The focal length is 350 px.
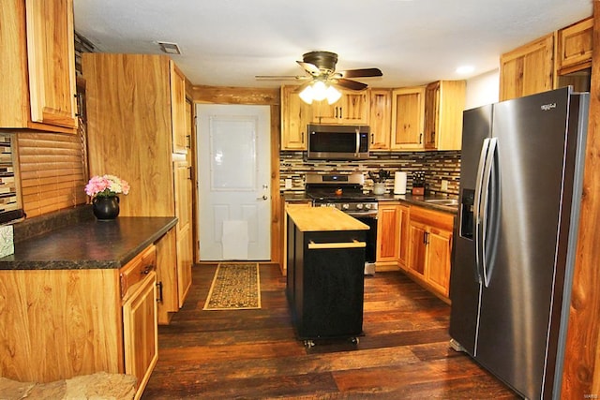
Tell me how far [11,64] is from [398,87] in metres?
3.81

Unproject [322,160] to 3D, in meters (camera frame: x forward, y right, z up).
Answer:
(4.56, 0.29, 0.52)

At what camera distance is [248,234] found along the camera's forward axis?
14.9ft

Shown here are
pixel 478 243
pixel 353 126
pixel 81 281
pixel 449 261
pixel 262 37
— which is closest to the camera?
pixel 81 281

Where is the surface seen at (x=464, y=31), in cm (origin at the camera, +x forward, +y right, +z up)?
(242, 115, 118)

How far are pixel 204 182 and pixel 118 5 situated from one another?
8.36 ft

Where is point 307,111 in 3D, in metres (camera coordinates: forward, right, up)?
(4.18, 0.08, 1.06)

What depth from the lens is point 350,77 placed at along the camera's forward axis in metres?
2.68

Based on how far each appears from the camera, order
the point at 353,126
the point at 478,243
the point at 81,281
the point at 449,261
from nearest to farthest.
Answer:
the point at 81,281
the point at 478,243
the point at 449,261
the point at 353,126

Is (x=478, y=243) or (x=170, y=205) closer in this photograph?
(x=478, y=243)

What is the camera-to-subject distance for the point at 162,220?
262cm

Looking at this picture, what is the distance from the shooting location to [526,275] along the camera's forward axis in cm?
189

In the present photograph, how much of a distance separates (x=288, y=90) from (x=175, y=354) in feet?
9.91

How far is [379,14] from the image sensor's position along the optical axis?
215 centimetres

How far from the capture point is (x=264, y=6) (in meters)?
2.03

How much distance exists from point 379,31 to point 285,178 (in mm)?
2392

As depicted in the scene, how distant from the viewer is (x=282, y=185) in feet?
14.8

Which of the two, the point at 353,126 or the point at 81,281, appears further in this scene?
the point at 353,126

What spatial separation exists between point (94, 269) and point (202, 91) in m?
3.17

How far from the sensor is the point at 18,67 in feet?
4.59

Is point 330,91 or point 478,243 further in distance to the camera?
point 330,91

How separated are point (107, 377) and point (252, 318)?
170 centimetres

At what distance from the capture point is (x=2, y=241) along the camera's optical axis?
154 cm
